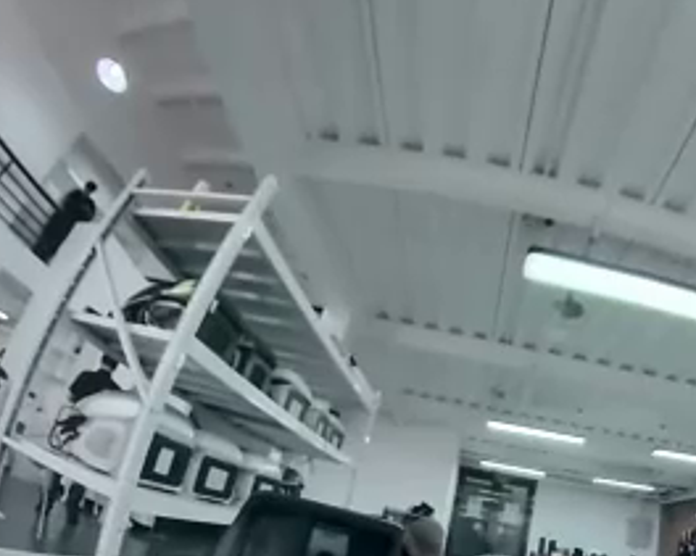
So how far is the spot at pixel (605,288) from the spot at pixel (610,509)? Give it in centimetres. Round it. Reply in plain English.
The distance is about 431 centimetres.
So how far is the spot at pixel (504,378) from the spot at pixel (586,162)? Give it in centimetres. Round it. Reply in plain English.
The distance is about 282 centimetres.
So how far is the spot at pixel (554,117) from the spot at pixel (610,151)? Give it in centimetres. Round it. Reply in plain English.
The distance is about 32 centimetres.
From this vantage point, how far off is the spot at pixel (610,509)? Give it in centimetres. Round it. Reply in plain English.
The spot at pixel (610,509) sits about 395 centimetres away.
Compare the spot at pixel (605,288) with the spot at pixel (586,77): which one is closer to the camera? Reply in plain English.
The spot at pixel (586,77) is closest.
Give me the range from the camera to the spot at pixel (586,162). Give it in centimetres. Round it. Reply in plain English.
It's roughly 177 centimetres from the lens.
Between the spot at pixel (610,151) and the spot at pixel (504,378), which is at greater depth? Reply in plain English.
the spot at pixel (504,378)
